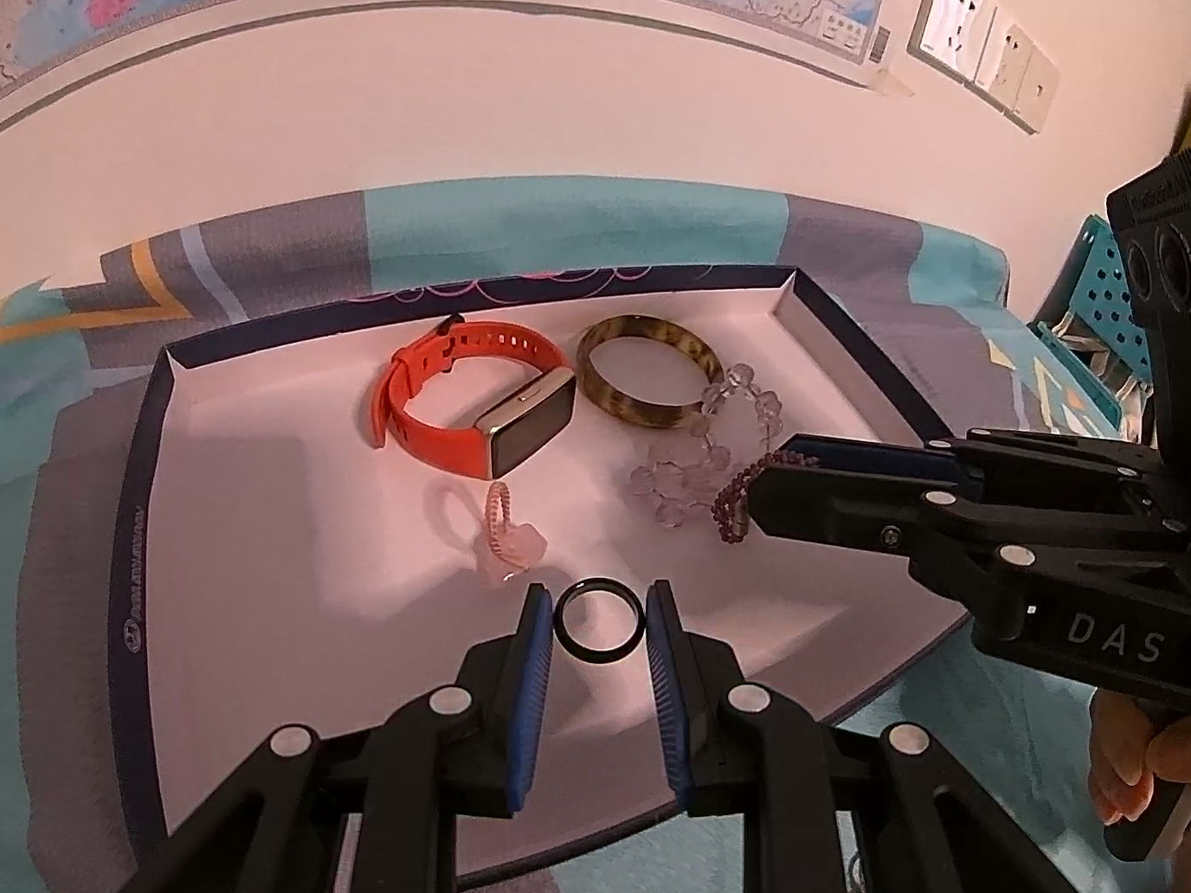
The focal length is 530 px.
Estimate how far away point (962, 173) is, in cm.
34.3
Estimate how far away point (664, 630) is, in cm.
10.1
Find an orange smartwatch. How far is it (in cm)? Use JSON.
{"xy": [511, 430], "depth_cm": 16.2}
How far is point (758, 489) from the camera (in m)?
0.129
